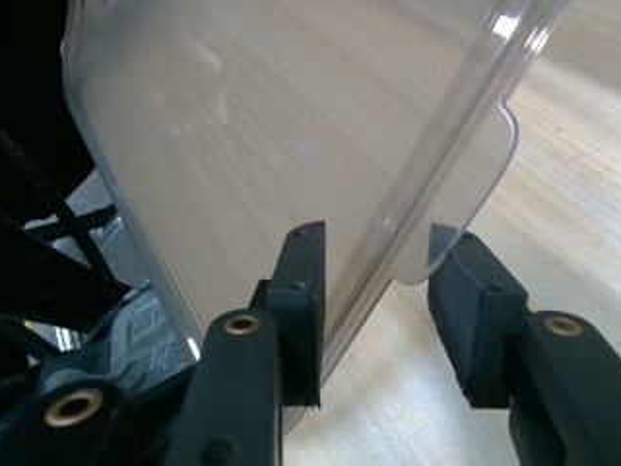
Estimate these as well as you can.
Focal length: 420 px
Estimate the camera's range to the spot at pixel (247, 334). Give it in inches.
roughly 2.7 inches

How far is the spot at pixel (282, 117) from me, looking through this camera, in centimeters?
roughly 19.7 centimeters

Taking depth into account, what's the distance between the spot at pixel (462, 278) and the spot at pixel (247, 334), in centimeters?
roughly 4.2 centimeters

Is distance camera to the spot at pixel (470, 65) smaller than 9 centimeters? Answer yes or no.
no

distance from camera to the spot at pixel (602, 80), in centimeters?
roughly 12.6 centimeters

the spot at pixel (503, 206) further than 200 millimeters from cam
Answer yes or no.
no

